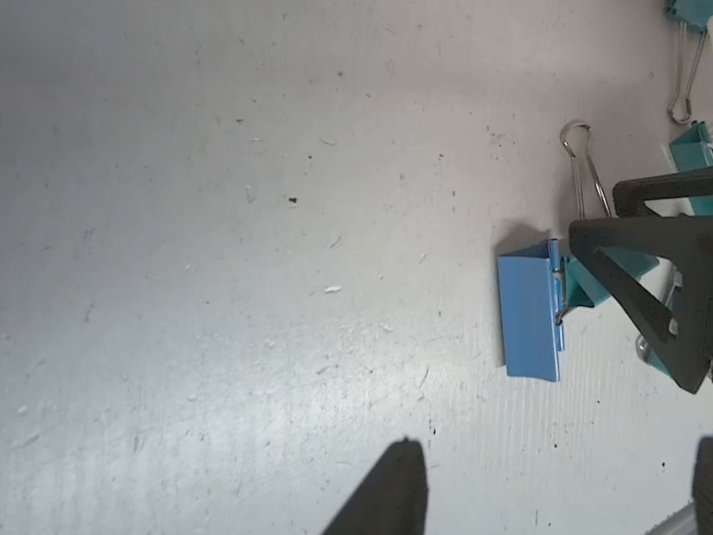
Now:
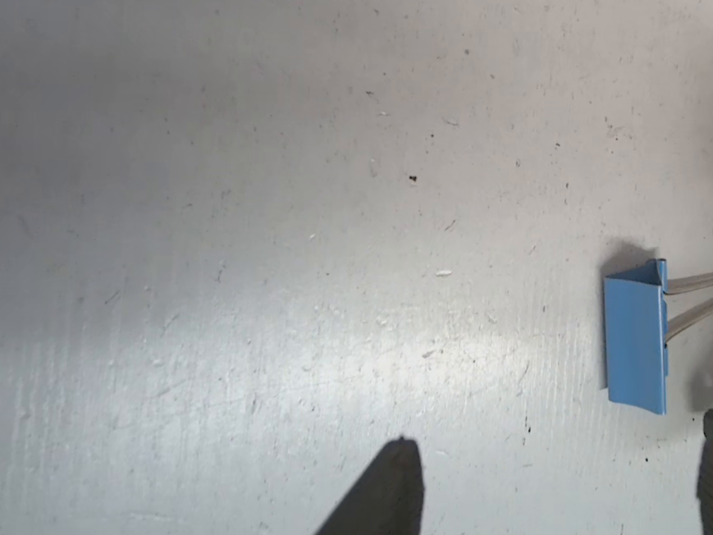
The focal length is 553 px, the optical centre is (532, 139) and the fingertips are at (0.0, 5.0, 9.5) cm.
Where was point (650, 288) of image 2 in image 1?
[541, 263]
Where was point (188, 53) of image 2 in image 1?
[34, 95]
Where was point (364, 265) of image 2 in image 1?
[247, 290]
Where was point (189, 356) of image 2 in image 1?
[59, 400]
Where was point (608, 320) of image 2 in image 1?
[503, 302]
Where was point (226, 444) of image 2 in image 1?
[108, 485]
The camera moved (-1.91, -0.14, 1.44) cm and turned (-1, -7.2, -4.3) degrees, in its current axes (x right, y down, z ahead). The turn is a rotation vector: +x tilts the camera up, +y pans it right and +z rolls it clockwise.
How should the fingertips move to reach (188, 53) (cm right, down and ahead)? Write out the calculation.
Match in image 1: (34, 95)
Lens distortion: small
Without the rotation = (34, 95) rotated by (1, 7.2, 4.3) degrees = (151, 59)
Disparity in x = 151 − 188 = -37 px
Pixels from centre = 151 − 532 = -381 px
Depth = (focal length × move right − pixels from centre × move ahead) / disparity = (553 × (-1.91) − (-381) × 1.44) / (-37) = (-1056.23 − (-548.64)) / (-37) = -507.59 / (-37) = 13.7 cm
Right of the camera ≈ -8.6 cm
Down from the camera ≈ -2.0 cm
From the fingertips = (right, down, depth) − fingertips = (-8.6, -2.0, 13.7) − (0.0, 5.0, 9.5) = (-8.6, -7.0, 4.2) cm
Between the fingers? no
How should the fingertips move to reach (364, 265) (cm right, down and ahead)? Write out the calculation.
Match in image 1: (247, 290)
Lens distortion: small
Without the rotation = (247, 290) rotated by (1, 7.2, 4.3) degrees = (322, 254)
Disparity in x = 322 − 364 = -42 px
Pixels from centre = 322 − 532 = -210 px
Depth = (focal length × move right − pixels from centre × move ahead) / disparity = (553 × (-1.91) − (-210) × 1.44) / (-42) = (-1056.23 − (-302.4)) / (-42) = -753.83 / (-42) = 17.9 cm
Right of the camera ≈ -5.5 cm
Down from the camera ≈ 3.9 cm
From the fingertips = (right, down, depth) − fingertips = (-5.5, 3.9, 17.9) − (0.0, 5.0, 9.5) = (-5.5, -1.1, 8.4) cm
Between the fingers? no
